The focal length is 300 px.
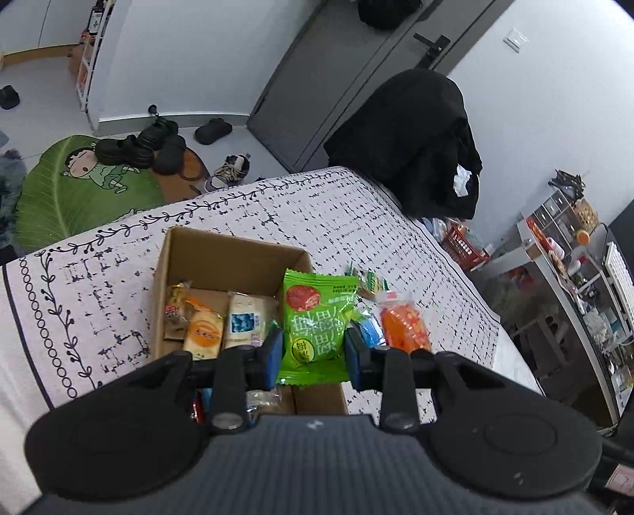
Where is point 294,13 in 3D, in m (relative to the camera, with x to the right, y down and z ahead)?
(-0.096, -1.236, 1.056)

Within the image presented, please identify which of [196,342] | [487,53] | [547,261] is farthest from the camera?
[487,53]

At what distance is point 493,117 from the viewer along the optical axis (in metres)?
0.884

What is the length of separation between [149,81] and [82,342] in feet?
3.910

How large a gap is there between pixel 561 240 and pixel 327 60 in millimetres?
1294

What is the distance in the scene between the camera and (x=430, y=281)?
623 mm

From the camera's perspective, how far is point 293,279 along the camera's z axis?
0.523ft

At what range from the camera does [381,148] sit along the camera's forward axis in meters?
0.691

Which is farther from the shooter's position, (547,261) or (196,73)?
(196,73)

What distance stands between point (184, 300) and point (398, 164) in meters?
0.603

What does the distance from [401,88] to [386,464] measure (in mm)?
870

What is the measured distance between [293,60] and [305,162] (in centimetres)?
58.7

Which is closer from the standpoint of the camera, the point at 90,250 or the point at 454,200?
the point at 90,250

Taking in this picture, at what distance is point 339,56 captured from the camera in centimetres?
115.0

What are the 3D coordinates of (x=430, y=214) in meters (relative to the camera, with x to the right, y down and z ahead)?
(0.343, -0.147, 0.811)

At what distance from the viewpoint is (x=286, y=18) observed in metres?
1.061

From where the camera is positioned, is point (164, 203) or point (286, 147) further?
point (286, 147)

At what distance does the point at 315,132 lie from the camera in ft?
4.467

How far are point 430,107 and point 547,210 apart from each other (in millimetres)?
578

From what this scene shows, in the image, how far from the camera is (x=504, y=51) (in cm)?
73.9

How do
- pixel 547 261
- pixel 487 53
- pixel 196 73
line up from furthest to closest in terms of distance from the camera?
pixel 196 73
pixel 487 53
pixel 547 261

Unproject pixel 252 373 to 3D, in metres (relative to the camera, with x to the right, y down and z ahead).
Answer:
(-0.021, 0.038, 0.095)

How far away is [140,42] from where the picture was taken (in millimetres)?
729
